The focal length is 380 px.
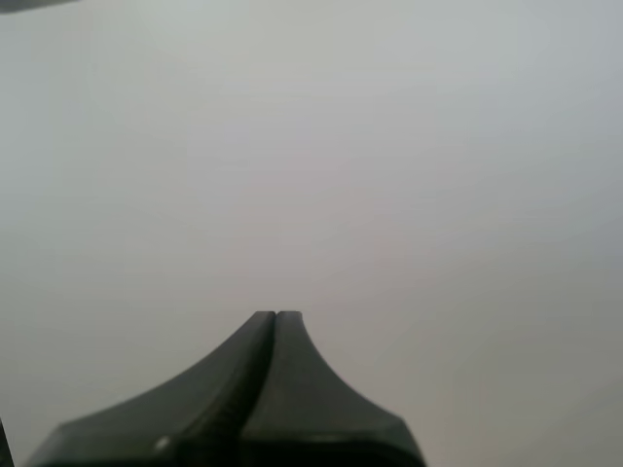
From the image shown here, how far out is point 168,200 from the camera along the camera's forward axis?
44.5 cm

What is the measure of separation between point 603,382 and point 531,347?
0.296 ft

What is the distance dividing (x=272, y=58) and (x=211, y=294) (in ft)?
0.906

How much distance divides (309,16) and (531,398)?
49.9 cm

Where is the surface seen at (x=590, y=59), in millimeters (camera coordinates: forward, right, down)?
(381, 276, -176)

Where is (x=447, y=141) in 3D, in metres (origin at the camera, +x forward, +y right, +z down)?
(0.407, 0.139, -0.098)

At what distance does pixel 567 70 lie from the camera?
15.15 inches

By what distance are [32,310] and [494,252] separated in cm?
55.4

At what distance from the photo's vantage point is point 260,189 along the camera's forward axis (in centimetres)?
43.1

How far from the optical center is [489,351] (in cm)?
42.6

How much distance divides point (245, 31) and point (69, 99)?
22.6 cm

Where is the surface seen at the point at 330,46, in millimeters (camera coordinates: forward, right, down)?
(409, 13, -202)

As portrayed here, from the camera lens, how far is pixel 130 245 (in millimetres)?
445

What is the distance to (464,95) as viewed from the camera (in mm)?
403

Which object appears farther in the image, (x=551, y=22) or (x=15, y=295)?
(x=15, y=295)

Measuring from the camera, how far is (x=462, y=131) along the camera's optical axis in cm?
40.5

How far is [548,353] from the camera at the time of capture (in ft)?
1.380

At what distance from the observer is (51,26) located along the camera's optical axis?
44.5cm

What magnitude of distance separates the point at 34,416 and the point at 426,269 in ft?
1.724
